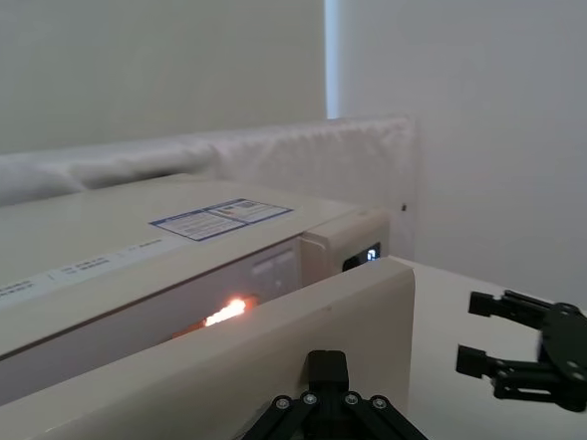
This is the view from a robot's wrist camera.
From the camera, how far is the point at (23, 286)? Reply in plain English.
The camera is separated from the point at (23, 286) by 19.8 cm.
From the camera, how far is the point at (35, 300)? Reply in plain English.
The camera is separated from the point at (35, 300) by 18.3 cm.
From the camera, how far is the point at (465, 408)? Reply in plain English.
The camera is separated from the point at (465, 408) by 42.2 cm.
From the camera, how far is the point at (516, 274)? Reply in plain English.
The camera is separated from the point at (516, 274) by 80.8 cm.
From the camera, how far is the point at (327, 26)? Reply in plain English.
The camera is separated from the point at (327, 26) by 88.6 cm.
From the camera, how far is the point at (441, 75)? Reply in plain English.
The camera is separated from the point at (441, 75) by 79.8 cm.
